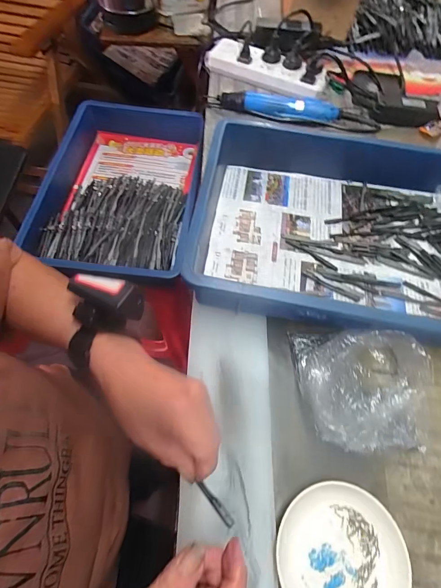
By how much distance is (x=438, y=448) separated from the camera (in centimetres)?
36.3

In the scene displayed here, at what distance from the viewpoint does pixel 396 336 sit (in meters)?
0.367

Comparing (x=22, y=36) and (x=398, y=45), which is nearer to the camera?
(x=398, y=45)

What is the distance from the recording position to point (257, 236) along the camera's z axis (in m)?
0.471

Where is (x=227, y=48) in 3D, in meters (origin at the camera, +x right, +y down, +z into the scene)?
(0.014, -0.479, 0.651)

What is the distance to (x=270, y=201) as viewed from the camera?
1.655 feet

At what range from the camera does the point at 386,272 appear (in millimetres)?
457

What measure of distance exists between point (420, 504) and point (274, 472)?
0.150 m

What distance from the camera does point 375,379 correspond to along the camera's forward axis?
1.313 ft

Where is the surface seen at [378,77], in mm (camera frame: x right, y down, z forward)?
(312, -426, 659)

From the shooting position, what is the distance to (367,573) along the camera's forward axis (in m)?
0.309

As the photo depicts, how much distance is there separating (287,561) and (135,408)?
0.206 meters

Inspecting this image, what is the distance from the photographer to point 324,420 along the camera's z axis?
0.345 m

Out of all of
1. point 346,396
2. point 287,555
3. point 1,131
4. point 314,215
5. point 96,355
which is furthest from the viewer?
point 1,131

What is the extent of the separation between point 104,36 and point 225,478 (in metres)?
1.075

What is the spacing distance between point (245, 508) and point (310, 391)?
0.428 ft

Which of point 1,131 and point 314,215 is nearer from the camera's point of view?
point 314,215

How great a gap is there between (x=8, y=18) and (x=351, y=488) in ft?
5.590

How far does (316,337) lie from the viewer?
1.336 ft

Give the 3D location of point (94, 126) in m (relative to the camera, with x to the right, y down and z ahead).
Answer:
(-0.291, -0.386, 0.770)

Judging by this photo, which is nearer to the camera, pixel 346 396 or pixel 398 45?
pixel 346 396

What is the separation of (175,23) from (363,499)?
1170 mm

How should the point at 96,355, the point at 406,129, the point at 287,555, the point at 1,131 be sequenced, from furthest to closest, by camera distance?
the point at 1,131 > the point at 406,129 > the point at 287,555 > the point at 96,355
